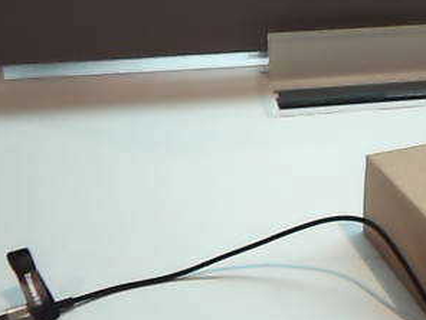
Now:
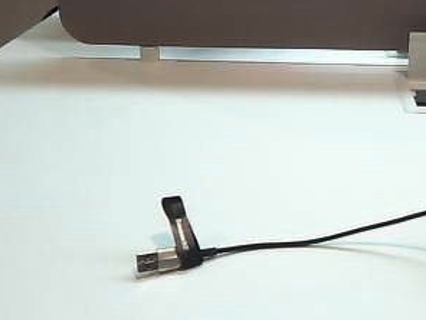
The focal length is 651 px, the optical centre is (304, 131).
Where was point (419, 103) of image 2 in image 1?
[282, 105]
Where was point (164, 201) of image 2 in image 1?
[10, 255]
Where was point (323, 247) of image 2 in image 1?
[187, 279]
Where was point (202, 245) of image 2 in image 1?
[57, 297]
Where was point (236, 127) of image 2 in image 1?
[93, 152]
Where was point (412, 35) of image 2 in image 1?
[270, 36]
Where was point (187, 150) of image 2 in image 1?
[40, 185]
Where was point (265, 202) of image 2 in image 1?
[126, 235]
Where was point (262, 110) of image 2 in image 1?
[121, 129]
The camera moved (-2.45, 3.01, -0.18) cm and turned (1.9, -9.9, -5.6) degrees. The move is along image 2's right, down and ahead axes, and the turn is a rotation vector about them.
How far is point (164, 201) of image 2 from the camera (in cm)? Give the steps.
Same point in image 1: (10, 255)
Lens distortion: small
Corrected for the turn = (10, 255) rotated by (-1.9, 9.9, 5.6) degrees = (124, 247)
Shift in y = 247 - 201 = 46 px
Pixels from centre = 247 - 131 = 116 px
Depth = (focal length × move down - pixels from centre × move ahead) / shift = (651 × 3.01 - 116 × (-0.18)) / 46 = (1959.51 - (-20.88)) / 46 = 1980.39 / 46 = 43.1 cm
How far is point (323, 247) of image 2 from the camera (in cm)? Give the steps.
Same point in image 1: (187, 279)
Lens distortion: small
Corrected for the turn = (187, 279) rotated by (-1.9, 9.9, 5.6) degrees = (285, 292)
Shift in y = 292 - 247 = 45 px
Pixels from centre = 292 - 131 = 161 px
Depth = (focal length × move down - pixels from centre × move ahead) / shift = (651 × 3.01 - 161 × (-0.18)) / 45 = (1959.51 - (-28.98)) / 45 = 1988.49 / 45 = 44.2 cm
